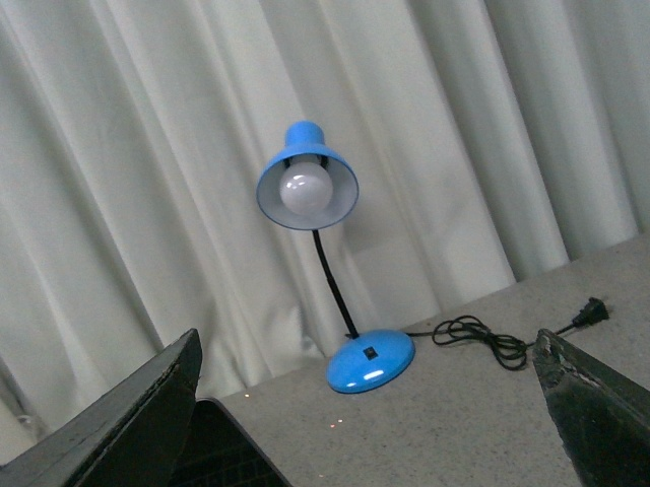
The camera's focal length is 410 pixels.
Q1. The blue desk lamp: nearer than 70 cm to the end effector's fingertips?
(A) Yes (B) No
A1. (A)

